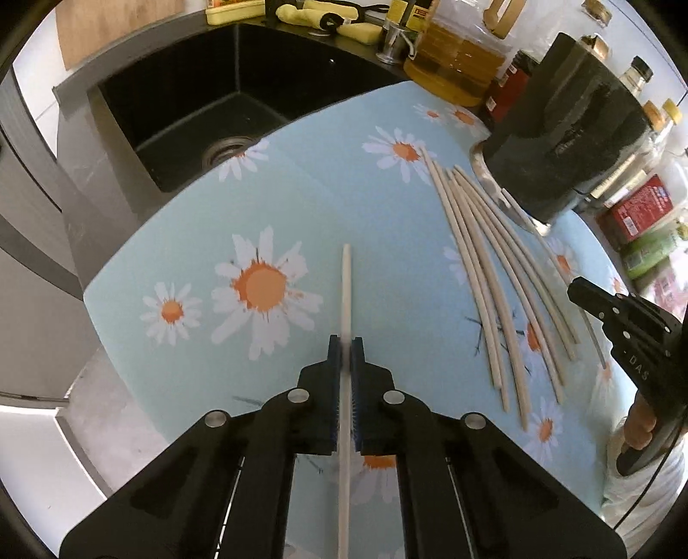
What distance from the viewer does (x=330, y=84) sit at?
1.083 ft

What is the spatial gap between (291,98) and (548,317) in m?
0.506

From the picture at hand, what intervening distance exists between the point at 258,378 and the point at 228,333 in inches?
1.07

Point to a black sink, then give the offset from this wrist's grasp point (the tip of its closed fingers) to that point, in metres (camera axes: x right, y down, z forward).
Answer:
(181,108), offset (-0.335, -0.390, 0.255)

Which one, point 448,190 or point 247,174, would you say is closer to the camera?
point 247,174

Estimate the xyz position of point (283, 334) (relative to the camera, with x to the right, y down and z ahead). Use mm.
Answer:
(-30, 27, 128)

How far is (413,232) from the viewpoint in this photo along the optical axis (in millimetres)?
165

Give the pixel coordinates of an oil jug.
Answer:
[460, 65]

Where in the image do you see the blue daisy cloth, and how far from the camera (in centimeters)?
(181,370), 11.0 centimeters

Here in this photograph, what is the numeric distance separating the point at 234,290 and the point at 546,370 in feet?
0.722

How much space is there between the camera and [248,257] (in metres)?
0.138

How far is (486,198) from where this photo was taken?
0.197 metres

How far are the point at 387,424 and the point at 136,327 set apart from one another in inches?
5.29

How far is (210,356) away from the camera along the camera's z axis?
0.116 metres

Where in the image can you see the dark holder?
(563,129)

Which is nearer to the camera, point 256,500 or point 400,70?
point 256,500

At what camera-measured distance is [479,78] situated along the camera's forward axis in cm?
21.7

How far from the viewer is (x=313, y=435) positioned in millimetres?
67

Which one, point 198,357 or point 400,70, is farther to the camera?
point 400,70

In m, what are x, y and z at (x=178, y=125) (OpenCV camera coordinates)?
(-0.345, -0.322, 0.404)

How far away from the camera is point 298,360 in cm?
12.4
